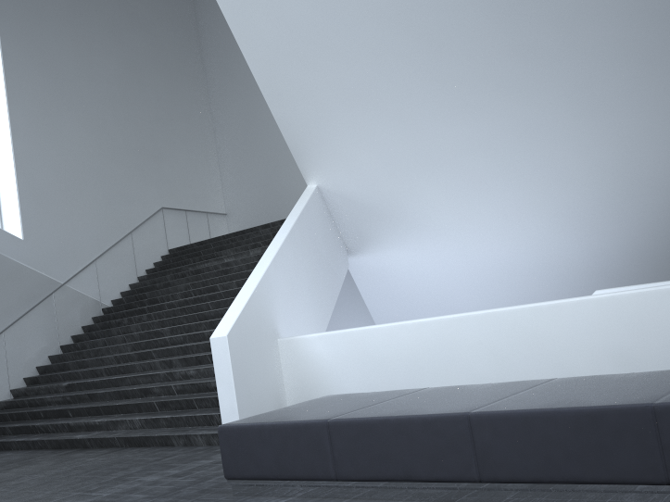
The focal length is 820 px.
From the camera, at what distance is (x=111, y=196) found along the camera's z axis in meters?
19.0

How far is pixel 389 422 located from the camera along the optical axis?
5.70 m

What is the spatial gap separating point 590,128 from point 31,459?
870 centimetres

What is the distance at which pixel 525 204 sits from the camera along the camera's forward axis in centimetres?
1309

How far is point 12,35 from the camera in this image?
16.7m

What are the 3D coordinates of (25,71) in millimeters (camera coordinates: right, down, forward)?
(-6553, -3796, 16896)

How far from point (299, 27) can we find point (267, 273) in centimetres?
360

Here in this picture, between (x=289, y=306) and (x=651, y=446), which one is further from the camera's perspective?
(x=289, y=306)

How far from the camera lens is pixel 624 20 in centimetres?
945

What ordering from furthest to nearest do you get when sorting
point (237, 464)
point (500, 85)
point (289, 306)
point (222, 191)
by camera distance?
point (222, 191) > point (289, 306) > point (500, 85) > point (237, 464)

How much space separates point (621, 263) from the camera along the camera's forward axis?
43.8ft

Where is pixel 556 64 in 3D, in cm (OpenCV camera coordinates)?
(276, -234, 1040)

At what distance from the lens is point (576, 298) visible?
8.82 metres

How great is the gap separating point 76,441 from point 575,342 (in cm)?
684

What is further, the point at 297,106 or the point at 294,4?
the point at 297,106

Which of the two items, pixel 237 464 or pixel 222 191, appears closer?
pixel 237 464

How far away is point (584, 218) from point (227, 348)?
6197 millimetres

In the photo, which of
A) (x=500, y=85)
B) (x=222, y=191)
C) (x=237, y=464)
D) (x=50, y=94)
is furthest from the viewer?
(x=222, y=191)

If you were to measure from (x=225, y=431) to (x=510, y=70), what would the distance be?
6474 millimetres

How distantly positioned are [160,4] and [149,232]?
695cm

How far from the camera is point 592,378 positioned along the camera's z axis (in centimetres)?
615

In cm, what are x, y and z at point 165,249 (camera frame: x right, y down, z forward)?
(-432, -3, 2073)

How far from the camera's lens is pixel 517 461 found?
5.14 meters
